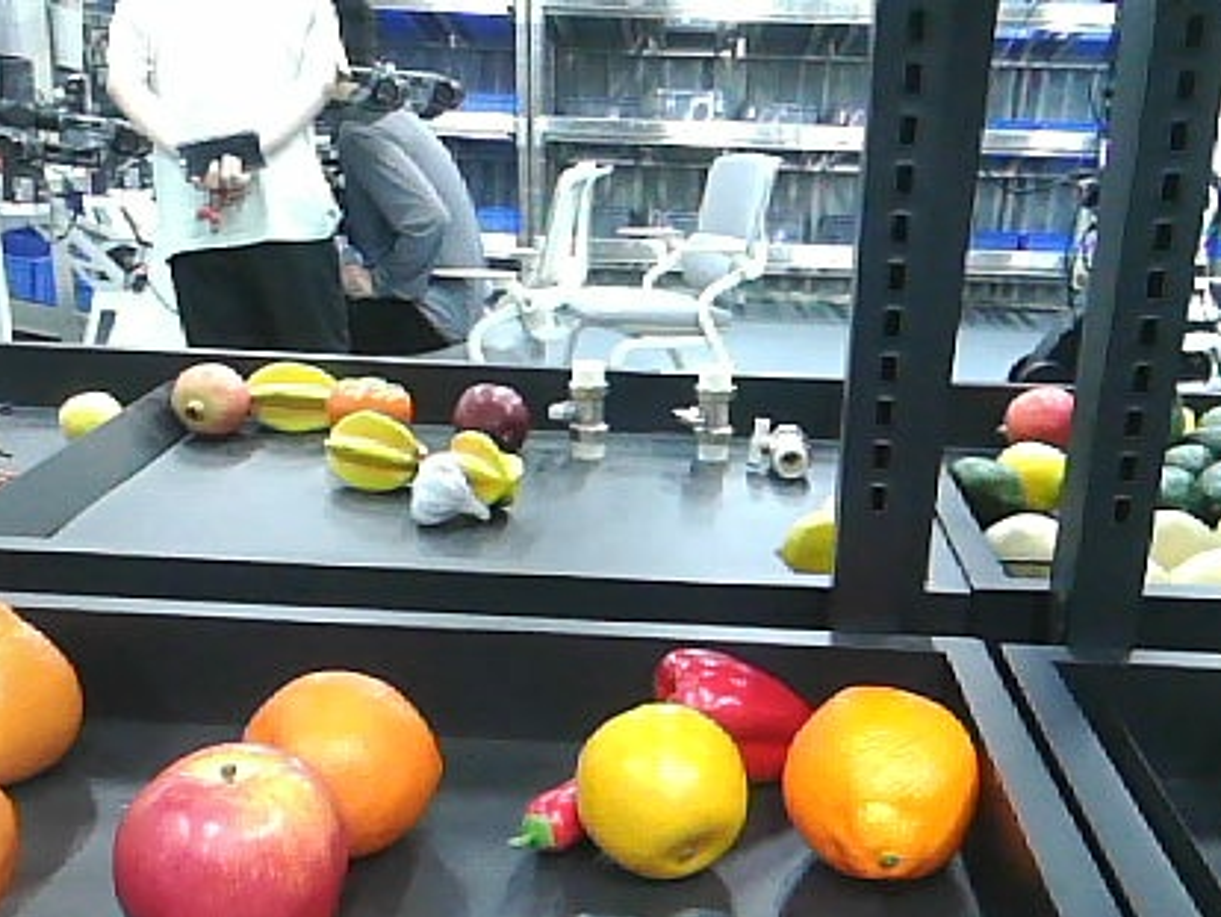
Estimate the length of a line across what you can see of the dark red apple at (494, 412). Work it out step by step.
True size ≈ 7.3 cm
Opposite edges: (462, 397), (529, 429)
Apparent size = √((529 - 462)² + (429 - 397)²) = 74 px
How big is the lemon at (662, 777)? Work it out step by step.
True size ≈ 8.4 cm
Opposite edges: (662, 703), (662, 877)
Apparent size = 877 - 703 = 174 px
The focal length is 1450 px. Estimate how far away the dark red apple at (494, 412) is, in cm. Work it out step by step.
Depth = focal length × true size / apparent size = 1450 × 7.3 / 74 = 143.0 cm
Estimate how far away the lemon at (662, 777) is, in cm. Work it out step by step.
Depth = focal length × true size / apparent size = 1450 × 8.4 / 174 = 70.0 cm
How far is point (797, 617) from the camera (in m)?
0.926
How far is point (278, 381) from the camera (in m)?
1.543
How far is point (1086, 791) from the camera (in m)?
0.672
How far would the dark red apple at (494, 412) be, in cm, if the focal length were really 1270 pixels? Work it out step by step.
Depth = focal length × true size / apparent size = 1270 × 7.3 / 74 = 125.3 cm
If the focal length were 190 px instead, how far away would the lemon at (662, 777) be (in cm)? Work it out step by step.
Depth = focal length × true size / apparent size = 190 × 8.4 / 174 = 9.2 cm
